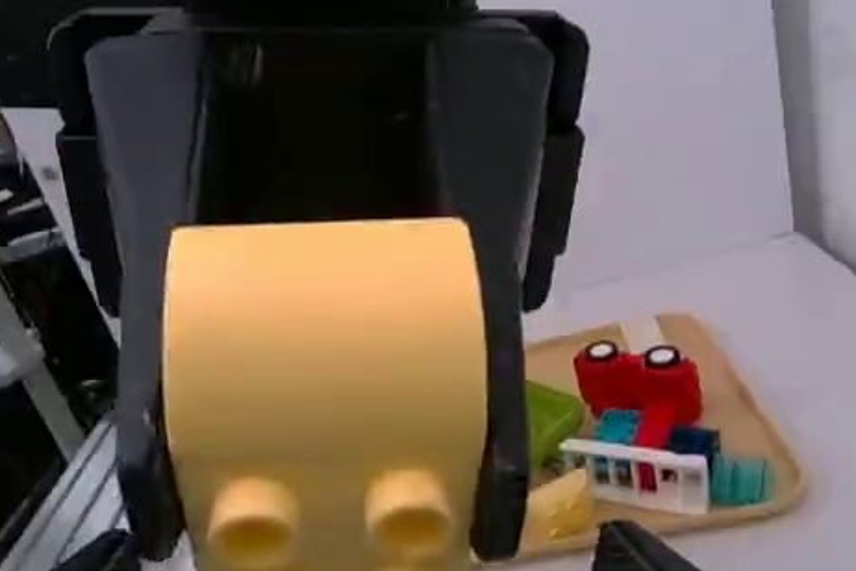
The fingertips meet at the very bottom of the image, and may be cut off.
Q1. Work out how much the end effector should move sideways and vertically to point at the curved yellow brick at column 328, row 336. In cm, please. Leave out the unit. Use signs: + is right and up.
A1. [-0.4, 3.8]

